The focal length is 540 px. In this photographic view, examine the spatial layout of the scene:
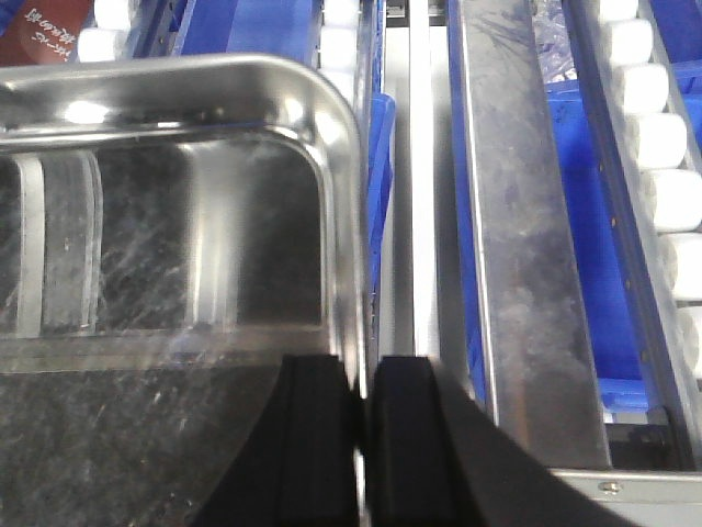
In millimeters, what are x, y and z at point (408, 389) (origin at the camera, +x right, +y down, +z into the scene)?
(11, 26, 100)

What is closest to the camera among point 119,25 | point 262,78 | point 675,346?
point 262,78

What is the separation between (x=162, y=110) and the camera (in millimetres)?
170

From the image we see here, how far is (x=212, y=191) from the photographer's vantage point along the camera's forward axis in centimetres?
17.7

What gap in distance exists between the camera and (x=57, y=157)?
7.19 inches

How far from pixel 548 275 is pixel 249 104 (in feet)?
0.447

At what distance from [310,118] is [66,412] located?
0.118m

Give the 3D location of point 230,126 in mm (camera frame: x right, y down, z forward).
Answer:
(-38, -38, 173)

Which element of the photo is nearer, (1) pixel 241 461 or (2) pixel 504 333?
(1) pixel 241 461

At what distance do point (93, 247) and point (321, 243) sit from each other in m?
0.079

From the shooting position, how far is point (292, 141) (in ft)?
0.566

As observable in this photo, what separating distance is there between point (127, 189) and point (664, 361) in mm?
214

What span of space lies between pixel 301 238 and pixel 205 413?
6.0 centimetres

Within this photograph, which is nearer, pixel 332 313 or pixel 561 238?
pixel 332 313

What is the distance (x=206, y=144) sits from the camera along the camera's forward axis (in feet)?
0.582

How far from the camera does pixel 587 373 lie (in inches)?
8.17

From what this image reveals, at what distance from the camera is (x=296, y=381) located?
0.102m

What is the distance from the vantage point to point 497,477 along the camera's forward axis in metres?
0.072

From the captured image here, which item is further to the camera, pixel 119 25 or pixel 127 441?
pixel 119 25

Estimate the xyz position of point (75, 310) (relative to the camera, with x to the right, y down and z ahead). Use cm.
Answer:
(-9.2, 2.2, 18.3)

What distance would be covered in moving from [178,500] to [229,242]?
0.252 ft

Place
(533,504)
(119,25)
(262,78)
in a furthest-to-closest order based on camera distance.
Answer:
(119,25) > (262,78) > (533,504)

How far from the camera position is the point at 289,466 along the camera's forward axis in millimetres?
79
